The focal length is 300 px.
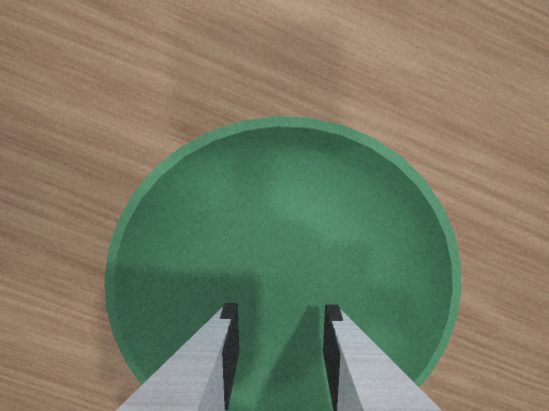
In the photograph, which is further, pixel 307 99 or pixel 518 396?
pixel 518 396

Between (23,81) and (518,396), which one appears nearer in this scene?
(23,81)

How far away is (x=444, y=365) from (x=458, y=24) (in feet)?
0.461

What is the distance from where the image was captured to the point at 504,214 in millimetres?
123

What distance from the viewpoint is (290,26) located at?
10.9cm

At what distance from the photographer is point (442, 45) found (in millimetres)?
111

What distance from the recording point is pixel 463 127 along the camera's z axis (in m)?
0.116

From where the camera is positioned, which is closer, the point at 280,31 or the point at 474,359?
the point at 280,31

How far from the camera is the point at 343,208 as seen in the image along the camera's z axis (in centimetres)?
11.6

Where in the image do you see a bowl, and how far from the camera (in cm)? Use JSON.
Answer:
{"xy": [283, 257], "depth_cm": 12.1}

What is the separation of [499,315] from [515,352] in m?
0.021

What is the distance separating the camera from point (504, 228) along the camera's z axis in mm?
124

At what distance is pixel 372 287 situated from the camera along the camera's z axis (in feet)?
0.398

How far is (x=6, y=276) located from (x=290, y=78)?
140 millimetres

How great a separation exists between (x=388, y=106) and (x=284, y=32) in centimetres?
4.7

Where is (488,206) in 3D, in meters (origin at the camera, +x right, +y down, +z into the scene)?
(0.087, 0.000, 0.122)

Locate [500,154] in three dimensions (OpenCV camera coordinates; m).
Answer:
(0.089, -0.020, 0.118)

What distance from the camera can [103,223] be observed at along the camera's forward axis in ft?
0.398
